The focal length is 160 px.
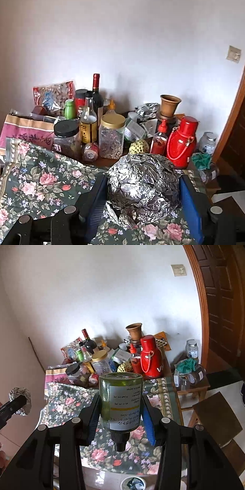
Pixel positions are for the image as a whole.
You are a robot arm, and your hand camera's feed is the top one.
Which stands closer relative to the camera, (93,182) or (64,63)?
(93,182)

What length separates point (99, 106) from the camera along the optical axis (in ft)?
2.161

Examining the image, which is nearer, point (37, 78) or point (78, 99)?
point (78, 99)

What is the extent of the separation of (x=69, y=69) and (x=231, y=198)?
1152mm

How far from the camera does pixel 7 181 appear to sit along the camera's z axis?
0.418m

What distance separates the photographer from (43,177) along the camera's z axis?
0.482 m

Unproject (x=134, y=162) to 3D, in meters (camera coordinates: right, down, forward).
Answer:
(0.008, 0.027, 0.108)

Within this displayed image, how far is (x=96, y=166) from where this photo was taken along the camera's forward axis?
0.517m

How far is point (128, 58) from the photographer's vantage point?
2.397 ft

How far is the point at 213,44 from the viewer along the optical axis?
0.663m

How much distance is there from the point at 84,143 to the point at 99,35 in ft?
1.613

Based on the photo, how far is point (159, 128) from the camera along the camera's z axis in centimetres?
58.7

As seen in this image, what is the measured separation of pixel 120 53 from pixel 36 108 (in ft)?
1.583

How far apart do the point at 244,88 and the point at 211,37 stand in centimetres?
36.9

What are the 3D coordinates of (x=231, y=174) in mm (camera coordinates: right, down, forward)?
(1250, 582, 1504)

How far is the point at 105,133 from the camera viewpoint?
1.862 ft

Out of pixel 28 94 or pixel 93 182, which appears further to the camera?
pixel 28 94

